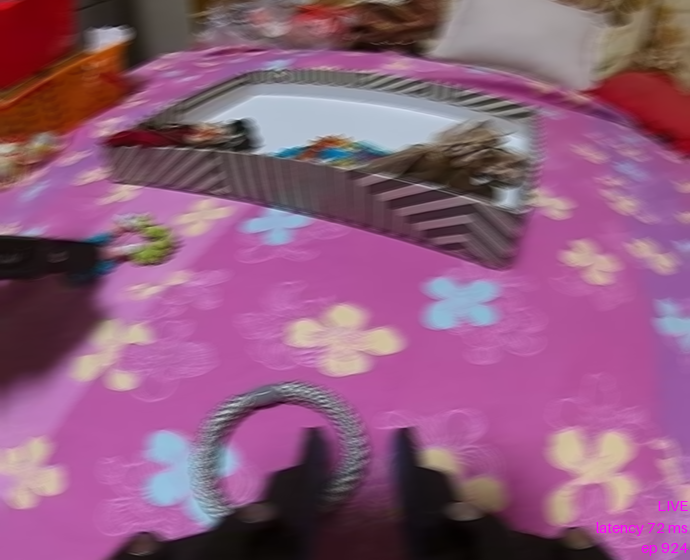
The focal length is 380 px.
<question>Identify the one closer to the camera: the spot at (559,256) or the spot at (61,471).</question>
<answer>The spot at (61,471)</answer>
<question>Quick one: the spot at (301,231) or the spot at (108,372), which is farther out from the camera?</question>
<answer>The spot at (301,231)</answer>
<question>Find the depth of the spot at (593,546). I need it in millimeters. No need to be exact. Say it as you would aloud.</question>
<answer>Fifty millimetres</answer>
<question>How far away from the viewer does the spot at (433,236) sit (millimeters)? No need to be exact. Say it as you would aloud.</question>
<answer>One hundred ninety-four millimetres</answer>
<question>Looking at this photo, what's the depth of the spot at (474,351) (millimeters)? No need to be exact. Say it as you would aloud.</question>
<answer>One hundred fifty millimetres</answer>
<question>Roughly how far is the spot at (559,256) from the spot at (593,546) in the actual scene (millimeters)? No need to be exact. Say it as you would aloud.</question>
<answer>One hundred eighty millimetres</answer>
